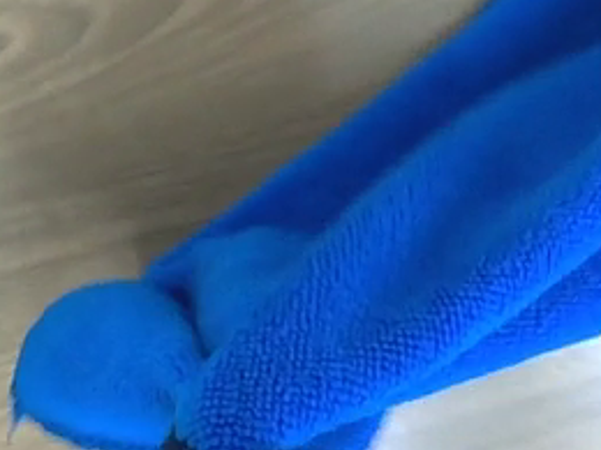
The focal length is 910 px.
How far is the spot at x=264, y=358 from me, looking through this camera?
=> 13.0 cm from the camera.
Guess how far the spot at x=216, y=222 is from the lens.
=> The camera is 25.1 cm from the spot at x=216, y=222.
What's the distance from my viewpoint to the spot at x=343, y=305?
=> Looks like 14.5 cm.
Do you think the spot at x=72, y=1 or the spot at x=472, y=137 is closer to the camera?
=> Closer: the spot at x=472, y=137
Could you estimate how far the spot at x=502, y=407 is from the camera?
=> Looks like 27.1 cm.
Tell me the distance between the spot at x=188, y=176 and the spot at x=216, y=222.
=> I get 1.5 cm.
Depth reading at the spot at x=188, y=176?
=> Roughly 25.2 cm.
